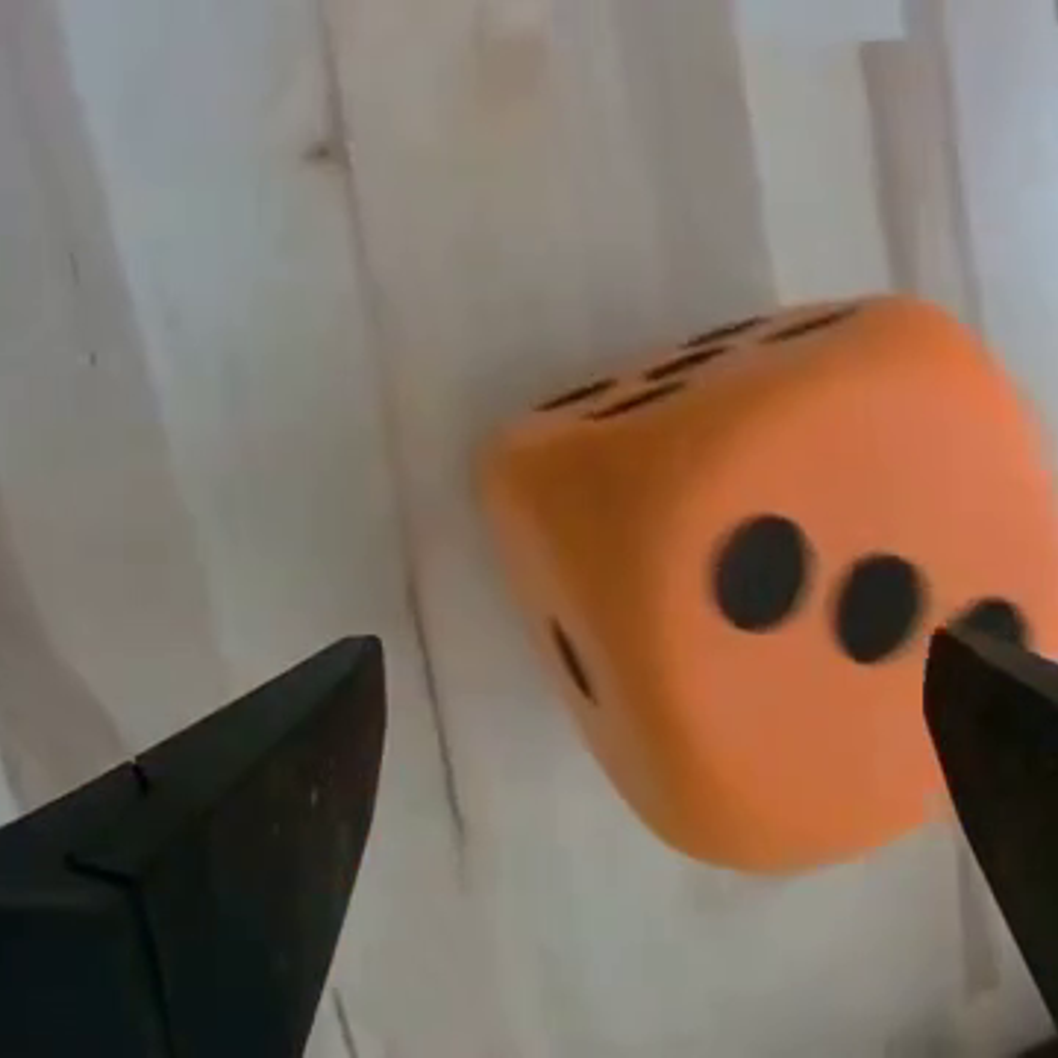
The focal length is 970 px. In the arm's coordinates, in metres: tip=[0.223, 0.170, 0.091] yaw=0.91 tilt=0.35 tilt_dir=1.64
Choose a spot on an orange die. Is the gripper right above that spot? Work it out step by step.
Orange die: pixel (786, 621)
Going straight down, the gripper lands at: (607, 626)
Error right in the picture: about 0.026 m
Error up in the picture: about 0.000 m
Picture right, in the arm's axes = (cos(yaw), sin(yaw)) = (cos(0.91), sin(0.91)) = (0.614, 0.790)
Picture up, in the arm's axes = (-sin(yaw), cos(yaw)) = (-0.790, 0.614)
Move = error right * picture right + error up * picture up = 0.026 * (0.614, 0.790) + 0.000 * (-0.790, 0.614) = (0.016, 0.021) m
Goal = tip + move = (0.223, 0.170) + (0.016, 0.021) = (0.239, 0.191) m
Distance to move = sqrt(0.016^2 + 0.021^2) = 0.026 m
Lined up (within 0.02 m)? 0.026 >= 0.02, so no
